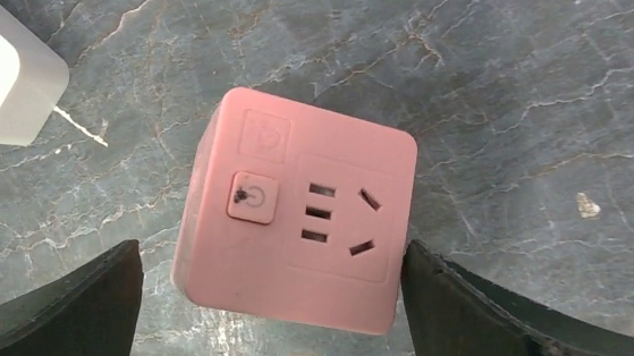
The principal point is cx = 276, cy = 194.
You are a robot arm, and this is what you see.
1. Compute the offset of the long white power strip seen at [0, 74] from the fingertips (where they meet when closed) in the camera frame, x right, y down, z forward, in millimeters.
(-115, -68, 57)
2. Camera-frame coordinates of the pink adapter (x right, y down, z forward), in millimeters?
(4, 15, 133)
